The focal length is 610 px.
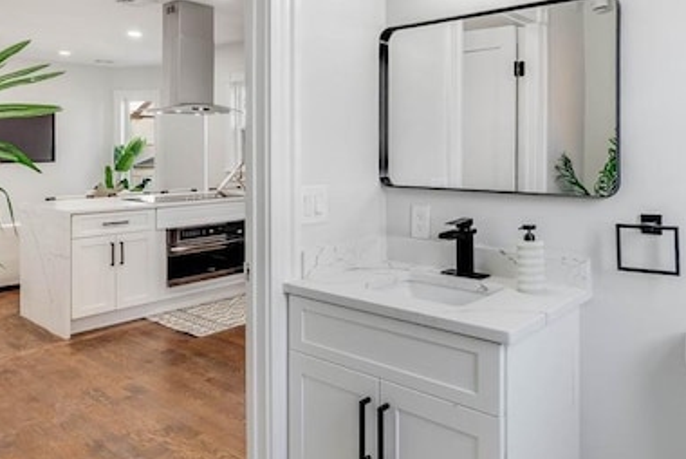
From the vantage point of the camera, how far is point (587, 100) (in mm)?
1689

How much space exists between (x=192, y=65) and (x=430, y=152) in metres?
3.33

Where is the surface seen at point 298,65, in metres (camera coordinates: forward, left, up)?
(1.93, 0.13, 0.50)

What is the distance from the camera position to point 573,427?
5.52 feet

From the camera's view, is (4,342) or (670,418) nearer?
(670,418)

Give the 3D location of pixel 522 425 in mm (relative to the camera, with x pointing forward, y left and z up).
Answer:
(1430, -443, -483)

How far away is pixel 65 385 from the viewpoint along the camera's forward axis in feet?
12.2

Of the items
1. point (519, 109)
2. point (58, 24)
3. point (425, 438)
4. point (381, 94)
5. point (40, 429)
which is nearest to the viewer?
point (425, 438)

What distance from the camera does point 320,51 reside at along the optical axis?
2021 mm

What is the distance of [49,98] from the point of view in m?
7.72

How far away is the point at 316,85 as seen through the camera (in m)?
2.02

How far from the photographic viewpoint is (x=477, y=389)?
4.63 ft

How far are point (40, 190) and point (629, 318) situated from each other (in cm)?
790

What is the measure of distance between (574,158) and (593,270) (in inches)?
13.2

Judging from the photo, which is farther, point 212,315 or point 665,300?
point 212,315

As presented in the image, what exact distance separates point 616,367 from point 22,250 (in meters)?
4.79

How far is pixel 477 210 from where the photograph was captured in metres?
2.01

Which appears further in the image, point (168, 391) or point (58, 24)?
point (58, 24)

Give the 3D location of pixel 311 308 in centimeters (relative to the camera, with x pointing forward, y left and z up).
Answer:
(186, 9, -24)

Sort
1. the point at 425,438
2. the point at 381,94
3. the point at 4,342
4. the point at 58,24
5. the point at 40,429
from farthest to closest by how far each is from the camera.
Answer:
the point at 58,24, the point at 4,342, the point at 40,429, the point at 381,94, the point at 425,438

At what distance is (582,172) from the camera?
67.0 inches

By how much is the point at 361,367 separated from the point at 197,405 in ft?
6.27

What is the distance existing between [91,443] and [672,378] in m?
2.55
